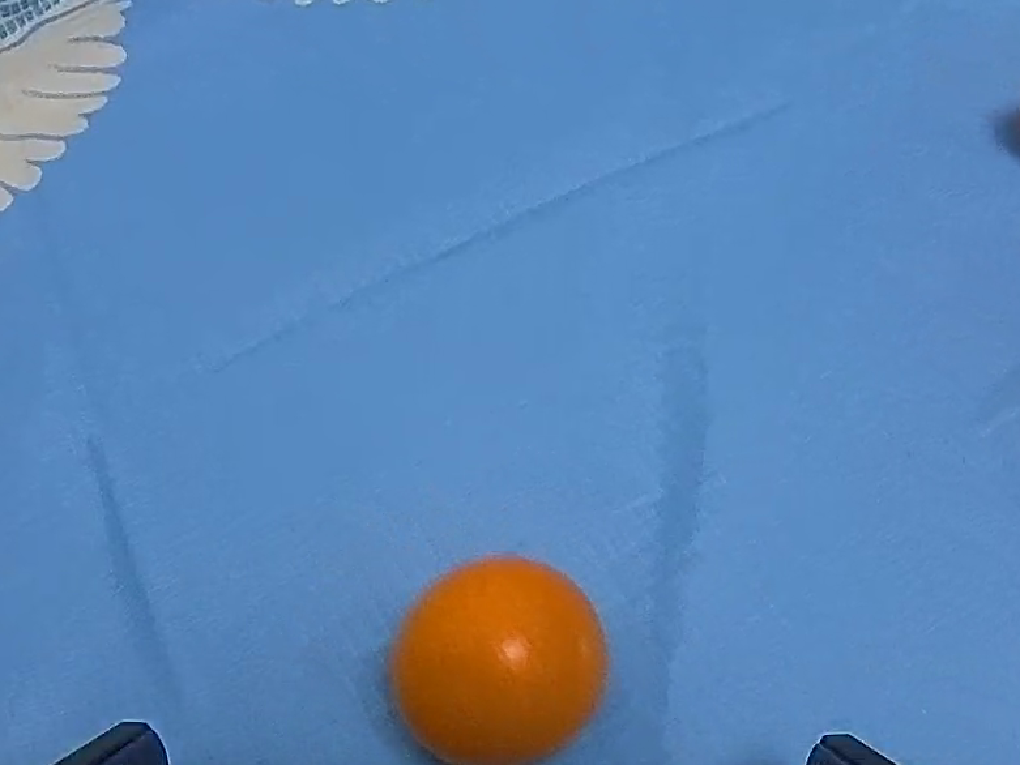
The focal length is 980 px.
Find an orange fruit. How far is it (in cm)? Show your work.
Pixel: (499, 654)
Edges: (400, 712), (595, 615)
Apparent span = sqrt((595 - 400)^2 + (712 - 615)^2) = 218 px
Real span ≈ 3.7 cm
Distance = focal length * real span / apparent span = 980 * 3.7 / 218 = 16.6 cm
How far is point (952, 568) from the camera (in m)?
0.180
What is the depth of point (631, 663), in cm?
18.2
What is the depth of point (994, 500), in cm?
18.6
